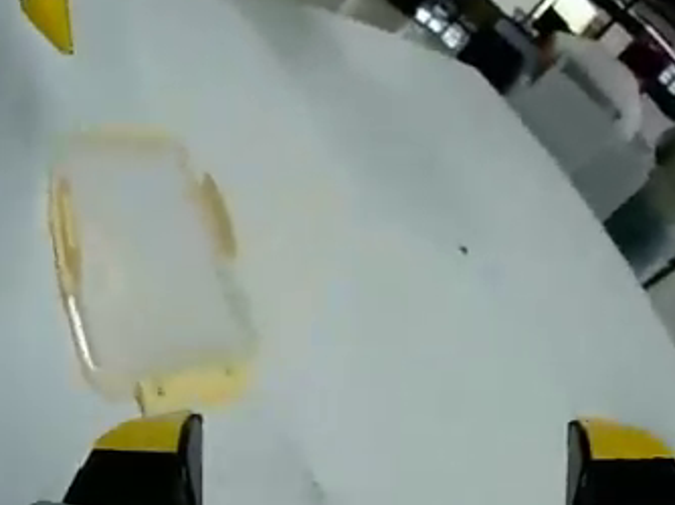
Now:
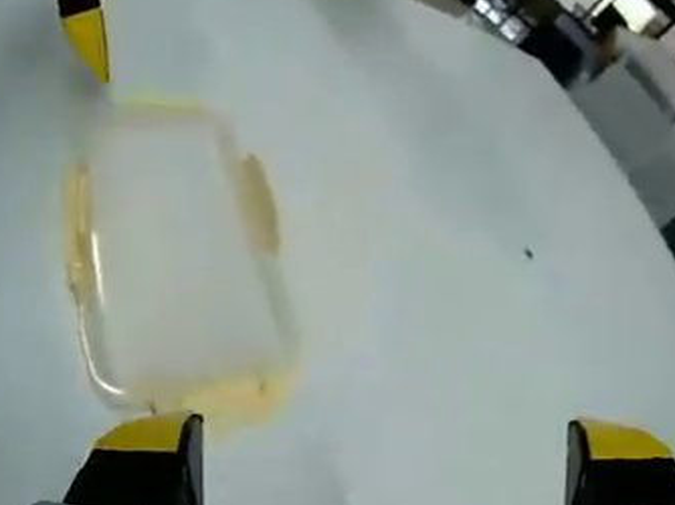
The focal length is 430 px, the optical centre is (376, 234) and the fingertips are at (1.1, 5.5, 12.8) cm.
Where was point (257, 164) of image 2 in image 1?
[211, 181]
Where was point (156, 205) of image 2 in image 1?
[128, 219]
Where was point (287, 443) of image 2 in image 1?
[255, 421]
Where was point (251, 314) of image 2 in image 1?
[215, 311]
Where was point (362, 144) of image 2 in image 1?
[306, 159]
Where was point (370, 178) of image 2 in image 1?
[314, 190]
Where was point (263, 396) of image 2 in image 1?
[229, 379]
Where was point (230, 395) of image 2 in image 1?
[201, 380]
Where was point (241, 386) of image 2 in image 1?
[210, 372]
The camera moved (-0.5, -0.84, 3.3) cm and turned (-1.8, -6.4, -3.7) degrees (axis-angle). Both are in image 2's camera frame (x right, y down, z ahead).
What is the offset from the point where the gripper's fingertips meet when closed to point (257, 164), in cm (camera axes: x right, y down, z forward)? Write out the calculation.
Match in image 1: (211, 181)
Lens distortion: too large to triangulate
Depth by eye ≈ 22.4 cm
Right of the camera ≈ -6.4 cm
Down from the camera ≈ -3.8 cm
From the fingertips = (right, down, depth) − fingertips = (-6.4, -3.8, 22.4) − (1.1, 5.5, 12.8) = (-7.5, -9.3, 9.6) cm
Between the fingers? no
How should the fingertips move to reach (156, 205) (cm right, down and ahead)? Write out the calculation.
Match in image 1: (128, 219)
Lens distortion: too large to triangulate
Depth by eye ≈ 21.1 cm
Right of the camera ≈ -11.9 cm
Down from the camera ≈ -1.6 cm
From the fingertips = (right, down, depth) − fingertips = (-11.9, -1.6, 21.1) − (1.1, 5.5, 12.8) = (-13.0, -7.1, 8.3) cm
Between the fingers? no
